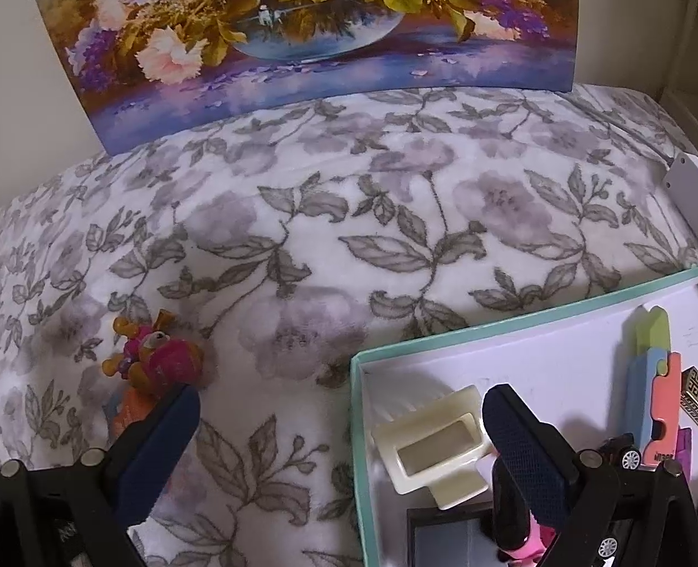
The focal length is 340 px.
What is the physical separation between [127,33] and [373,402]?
0.420m

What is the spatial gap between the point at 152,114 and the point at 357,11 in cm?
25.8

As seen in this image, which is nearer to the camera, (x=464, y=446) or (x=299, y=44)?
(x=464, y=446)

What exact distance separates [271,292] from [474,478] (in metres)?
0.159

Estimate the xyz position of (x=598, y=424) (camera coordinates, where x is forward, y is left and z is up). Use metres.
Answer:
(0.143, -0.140, -0.079)

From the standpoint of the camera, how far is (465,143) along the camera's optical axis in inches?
9.86

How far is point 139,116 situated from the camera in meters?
0.320

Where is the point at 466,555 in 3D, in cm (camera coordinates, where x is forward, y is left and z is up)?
(10.4, -5.1, -11.4)

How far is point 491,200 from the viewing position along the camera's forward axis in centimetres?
22.8

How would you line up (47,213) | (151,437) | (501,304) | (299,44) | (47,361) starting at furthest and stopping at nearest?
1. (47,213)
2. (299,44)
3. (47,361)
4. (501,304)
5. (151,437)

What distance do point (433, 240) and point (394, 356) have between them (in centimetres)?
8.9

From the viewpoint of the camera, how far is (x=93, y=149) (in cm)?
38.1

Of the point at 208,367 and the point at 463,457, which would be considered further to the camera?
the point at 208,367

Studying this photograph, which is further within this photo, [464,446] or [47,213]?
[47,213]

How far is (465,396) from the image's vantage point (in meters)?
0.138

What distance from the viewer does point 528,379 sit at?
0.537ft

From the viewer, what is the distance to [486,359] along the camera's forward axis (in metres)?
0.173

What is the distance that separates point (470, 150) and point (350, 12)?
0.177 meters

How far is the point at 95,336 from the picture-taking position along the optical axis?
0.724 ft

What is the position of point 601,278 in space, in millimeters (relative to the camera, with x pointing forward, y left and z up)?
(186, -172, 3)

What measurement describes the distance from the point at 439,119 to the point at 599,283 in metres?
0.196

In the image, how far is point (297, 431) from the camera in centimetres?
17.2

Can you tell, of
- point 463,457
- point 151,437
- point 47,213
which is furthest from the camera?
point 47,213
